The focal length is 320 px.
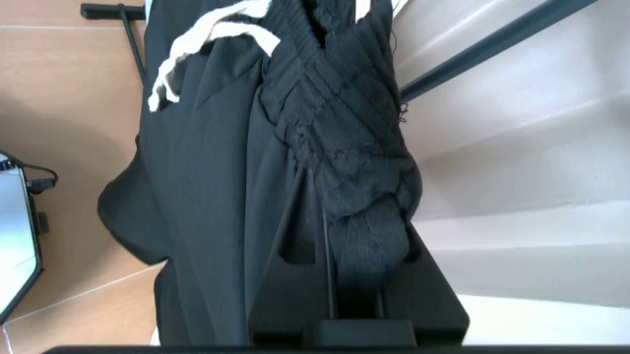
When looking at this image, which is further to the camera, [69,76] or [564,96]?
[69,76]

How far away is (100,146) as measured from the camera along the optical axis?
1.00 meters

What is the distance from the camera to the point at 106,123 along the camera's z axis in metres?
1.02

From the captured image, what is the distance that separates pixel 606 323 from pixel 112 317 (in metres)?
1.12

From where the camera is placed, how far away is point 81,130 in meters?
0.98

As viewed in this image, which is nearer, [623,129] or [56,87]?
[623,129]

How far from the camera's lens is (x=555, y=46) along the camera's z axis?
0.41m

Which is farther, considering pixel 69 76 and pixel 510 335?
pixel 69 76

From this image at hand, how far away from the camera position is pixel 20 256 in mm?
665

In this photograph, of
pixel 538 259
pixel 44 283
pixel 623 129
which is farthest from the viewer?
pixel 44 283

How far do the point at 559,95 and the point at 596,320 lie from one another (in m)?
0.33

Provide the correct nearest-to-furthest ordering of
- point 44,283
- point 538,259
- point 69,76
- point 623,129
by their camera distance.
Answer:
1. point 623,129
2. point 538,259
3. point 44,283
4. point 69,76

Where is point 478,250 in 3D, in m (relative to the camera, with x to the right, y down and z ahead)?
(0.318, 0.143, 0.600)

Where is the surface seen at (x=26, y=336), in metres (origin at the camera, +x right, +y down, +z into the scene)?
(-0.738, 0.420, 0.814)

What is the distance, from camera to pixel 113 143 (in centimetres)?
102.3

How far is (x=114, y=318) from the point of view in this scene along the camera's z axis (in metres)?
0.92

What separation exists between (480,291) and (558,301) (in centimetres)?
12.3

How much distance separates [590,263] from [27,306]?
4.018 ft

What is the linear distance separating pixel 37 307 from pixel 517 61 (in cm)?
120.8

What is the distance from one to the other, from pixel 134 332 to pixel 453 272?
2.972 ft

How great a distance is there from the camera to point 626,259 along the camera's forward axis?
1.359 feet

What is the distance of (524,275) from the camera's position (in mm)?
528

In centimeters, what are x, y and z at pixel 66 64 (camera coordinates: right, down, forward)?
(-78.0, -35.1, 100.4)
